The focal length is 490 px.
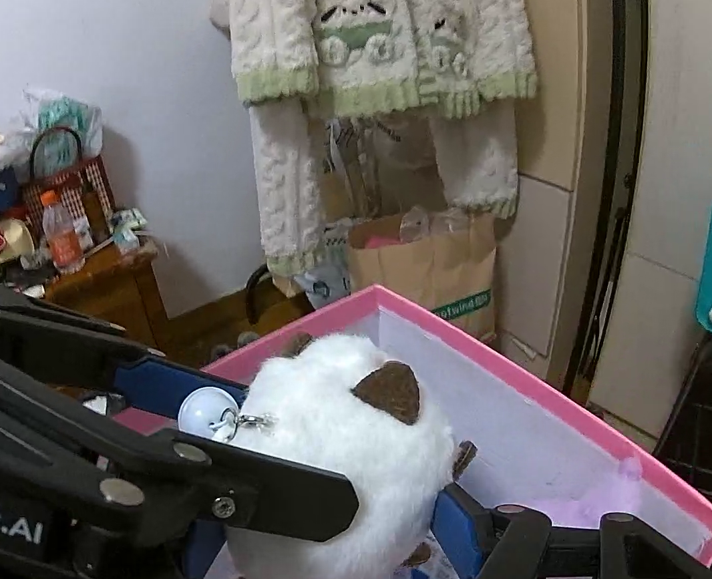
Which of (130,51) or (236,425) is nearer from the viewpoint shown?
(236,425)

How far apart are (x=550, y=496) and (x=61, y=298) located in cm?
94.9

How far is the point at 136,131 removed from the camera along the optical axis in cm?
118.2

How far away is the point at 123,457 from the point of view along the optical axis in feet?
0.249

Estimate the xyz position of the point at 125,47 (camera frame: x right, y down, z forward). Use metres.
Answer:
(-0.563, -0.645, 1.066)

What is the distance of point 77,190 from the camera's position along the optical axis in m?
0.947

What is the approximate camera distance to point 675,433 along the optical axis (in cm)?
63.0

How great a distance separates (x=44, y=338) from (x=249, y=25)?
0.678 metres

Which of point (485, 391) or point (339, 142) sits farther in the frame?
point (339, 142)

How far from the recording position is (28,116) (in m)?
0.924

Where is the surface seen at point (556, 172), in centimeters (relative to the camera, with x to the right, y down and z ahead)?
(43.0, -26.6, 100.3)

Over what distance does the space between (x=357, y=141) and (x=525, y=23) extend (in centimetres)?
63.6

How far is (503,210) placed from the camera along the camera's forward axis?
3.610 feet

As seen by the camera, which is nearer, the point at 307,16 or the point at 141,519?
the point at 141,519

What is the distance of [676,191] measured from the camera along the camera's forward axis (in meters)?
0.707

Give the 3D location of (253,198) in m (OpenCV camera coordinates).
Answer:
(-0.301, -0.280, 1.459)

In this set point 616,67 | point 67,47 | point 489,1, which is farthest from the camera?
point 67,47

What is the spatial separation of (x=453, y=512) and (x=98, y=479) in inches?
3.34

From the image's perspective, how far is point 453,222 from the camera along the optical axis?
1044mm

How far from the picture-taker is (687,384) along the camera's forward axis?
617mm

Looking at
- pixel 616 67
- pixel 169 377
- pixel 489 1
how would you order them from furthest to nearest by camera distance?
pixel 489 1 > pixel 616 67 > pixel 169 377

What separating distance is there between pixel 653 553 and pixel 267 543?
94 mm

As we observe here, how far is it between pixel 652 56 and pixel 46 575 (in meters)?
0.906
